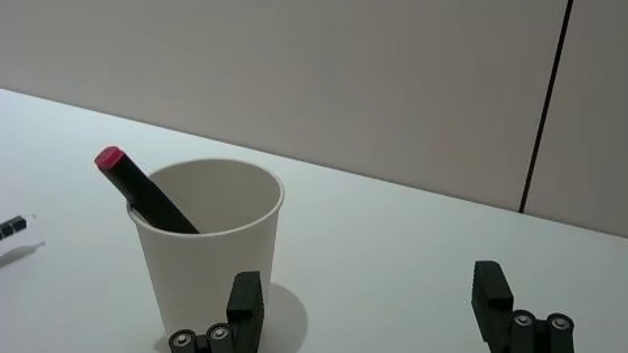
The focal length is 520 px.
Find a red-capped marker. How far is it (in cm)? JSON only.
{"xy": [144, 187], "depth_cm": 28.6}
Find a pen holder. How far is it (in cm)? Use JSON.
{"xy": [211, 250], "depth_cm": 27.5}
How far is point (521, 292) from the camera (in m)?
0.417
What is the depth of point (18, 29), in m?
0.625
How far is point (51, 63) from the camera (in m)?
0.632
